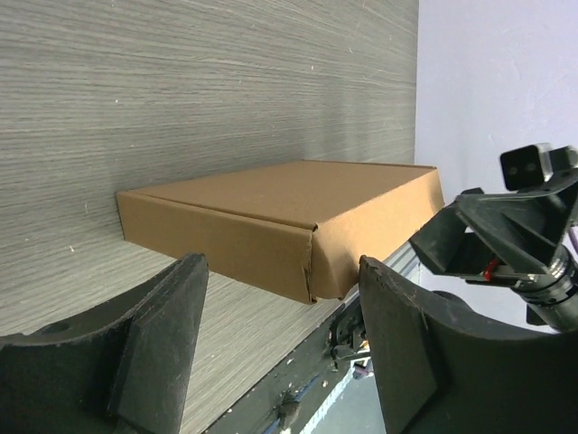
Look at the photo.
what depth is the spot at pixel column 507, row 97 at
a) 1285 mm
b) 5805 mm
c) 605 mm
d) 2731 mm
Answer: c)
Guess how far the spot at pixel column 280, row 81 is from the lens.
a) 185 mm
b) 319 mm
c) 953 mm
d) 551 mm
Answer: b)
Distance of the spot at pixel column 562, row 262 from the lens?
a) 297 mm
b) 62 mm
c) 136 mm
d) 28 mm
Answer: a)
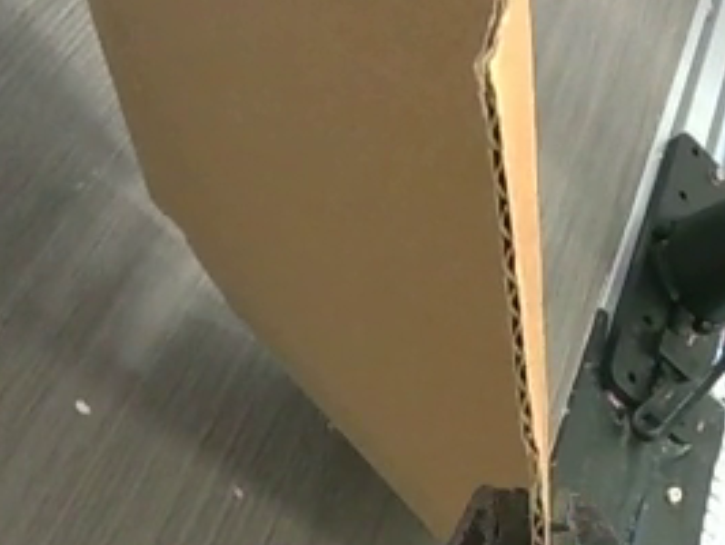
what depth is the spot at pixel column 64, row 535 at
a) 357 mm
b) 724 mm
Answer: a)
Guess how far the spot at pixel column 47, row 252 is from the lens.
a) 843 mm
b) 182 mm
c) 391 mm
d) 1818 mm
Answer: c)
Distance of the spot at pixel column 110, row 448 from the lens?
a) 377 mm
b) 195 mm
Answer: a)
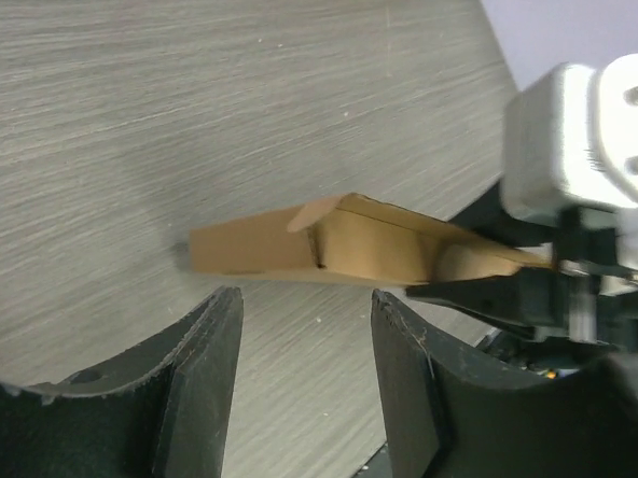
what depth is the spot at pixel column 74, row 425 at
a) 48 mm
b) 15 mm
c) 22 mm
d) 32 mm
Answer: a)
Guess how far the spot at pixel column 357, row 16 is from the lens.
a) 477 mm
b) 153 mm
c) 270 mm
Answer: a)
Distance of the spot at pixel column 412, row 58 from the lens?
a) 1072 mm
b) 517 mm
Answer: b)
